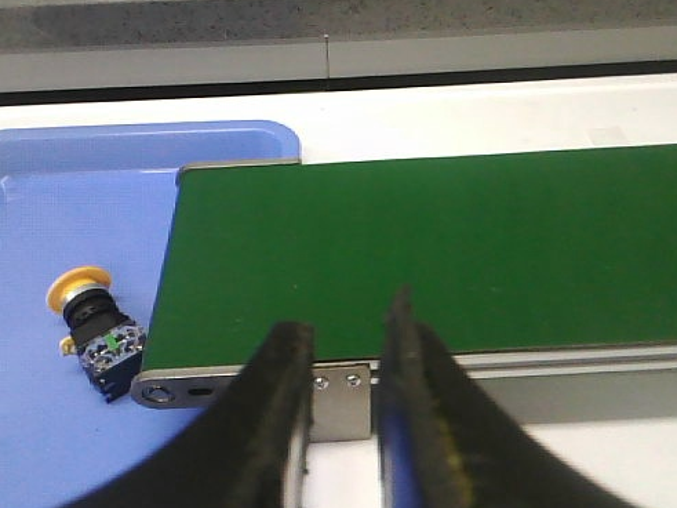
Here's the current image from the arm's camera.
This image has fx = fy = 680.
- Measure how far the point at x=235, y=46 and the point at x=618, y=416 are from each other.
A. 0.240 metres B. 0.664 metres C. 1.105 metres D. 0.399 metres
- D.
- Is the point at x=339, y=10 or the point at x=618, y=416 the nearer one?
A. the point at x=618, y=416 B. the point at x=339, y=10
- A.
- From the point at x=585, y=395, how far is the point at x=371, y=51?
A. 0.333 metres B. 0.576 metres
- A.
